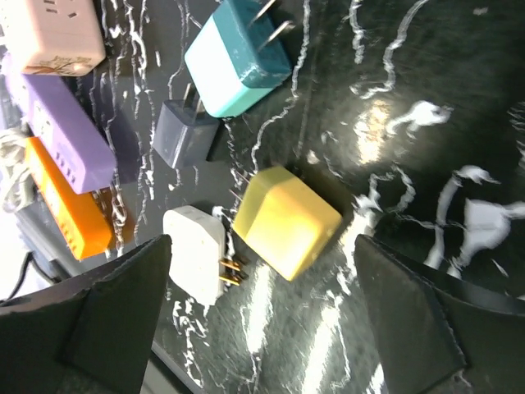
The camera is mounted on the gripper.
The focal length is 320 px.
the socket at pixel (57, 119) is the destination; in depth from the camera, the yellow plug at pixel (283, 221) goes farther
Along the image's vertical axis, the yellow plug at pixel (283, 221) is displaced from the socket at pixel (57, 119) in this direction: down.
The yellow plug at pixel (283, 221) sits, compared with the socket at pixel (57, 119), to the right in the photo.
